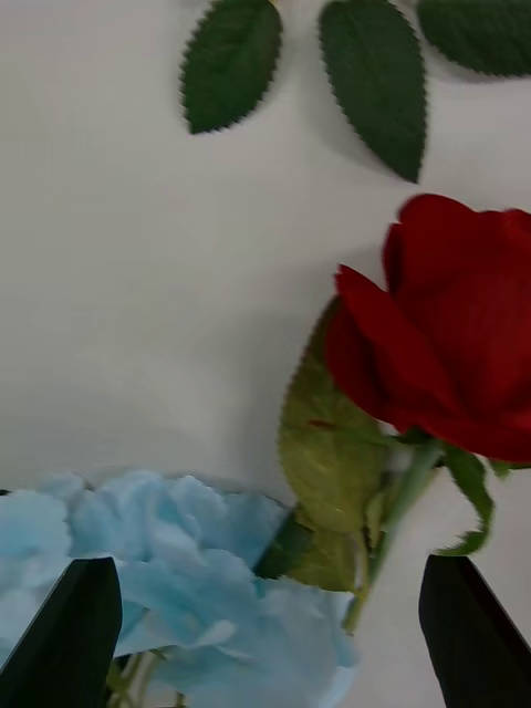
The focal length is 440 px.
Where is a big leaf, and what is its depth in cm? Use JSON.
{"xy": [373, 62], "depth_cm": 13.7}
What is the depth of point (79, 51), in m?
0.153
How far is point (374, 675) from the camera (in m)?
0.178
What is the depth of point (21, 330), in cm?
17.1
